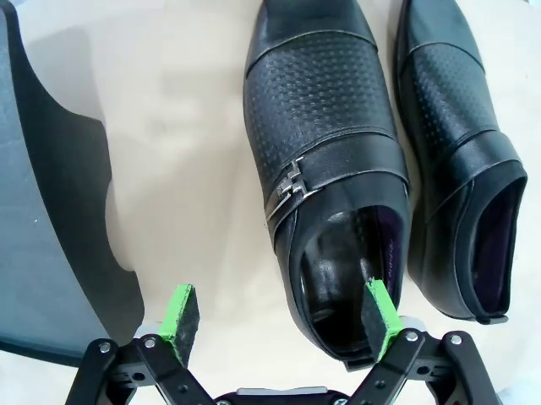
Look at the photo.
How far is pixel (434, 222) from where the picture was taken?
Approximately 194 millimetres.
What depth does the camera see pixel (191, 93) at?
Approximately 204 millimetres.
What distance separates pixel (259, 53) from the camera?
Approximately 177 millimetres.
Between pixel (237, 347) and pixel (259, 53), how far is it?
Approximately 245 millimetres.
